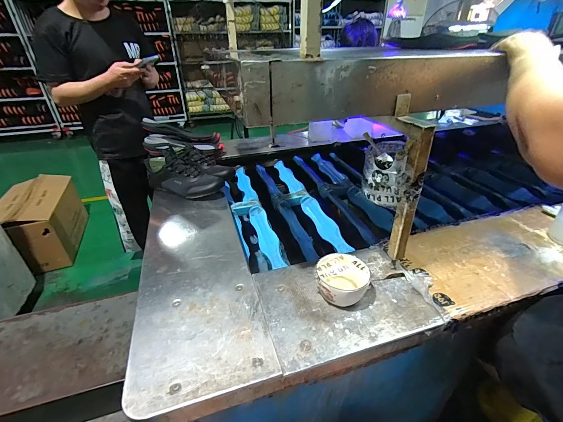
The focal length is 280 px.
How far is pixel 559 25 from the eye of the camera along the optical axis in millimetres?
1686

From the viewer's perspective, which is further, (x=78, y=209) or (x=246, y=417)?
(x=78, y=209)

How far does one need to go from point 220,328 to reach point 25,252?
1.723 meters

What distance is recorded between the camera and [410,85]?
0.498m

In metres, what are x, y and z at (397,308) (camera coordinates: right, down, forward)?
(0.225, 0.191, 0.546)

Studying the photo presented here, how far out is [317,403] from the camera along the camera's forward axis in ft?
1.790

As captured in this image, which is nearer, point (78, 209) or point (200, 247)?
point (200, 247)

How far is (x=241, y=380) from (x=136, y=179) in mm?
1280

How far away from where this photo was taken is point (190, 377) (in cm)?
44.2

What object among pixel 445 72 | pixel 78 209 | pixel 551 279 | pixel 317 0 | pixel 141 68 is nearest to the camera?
pixel 317 0

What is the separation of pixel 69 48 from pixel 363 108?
1.372m

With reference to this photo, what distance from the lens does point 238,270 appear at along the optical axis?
25.51 inches

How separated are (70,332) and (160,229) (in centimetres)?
41.8

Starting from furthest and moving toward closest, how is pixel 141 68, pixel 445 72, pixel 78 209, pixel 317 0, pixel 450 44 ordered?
pixel 78 209, pixel 141 68, pixel 450 44, pixel 445 72, pixel 317 0

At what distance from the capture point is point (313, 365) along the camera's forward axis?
0.456 metres

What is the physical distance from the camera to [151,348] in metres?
0.484

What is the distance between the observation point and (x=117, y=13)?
1.328 metres

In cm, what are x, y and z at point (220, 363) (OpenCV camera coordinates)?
(-10.0, 25.1, 46.1)

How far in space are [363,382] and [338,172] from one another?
0.865m

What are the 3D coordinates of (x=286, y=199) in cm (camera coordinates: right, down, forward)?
(1.7, -4.2, 103.4)

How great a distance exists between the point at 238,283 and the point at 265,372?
0.208 m

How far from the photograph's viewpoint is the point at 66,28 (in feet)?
3.859

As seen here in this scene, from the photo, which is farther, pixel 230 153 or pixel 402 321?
pixel 230 153
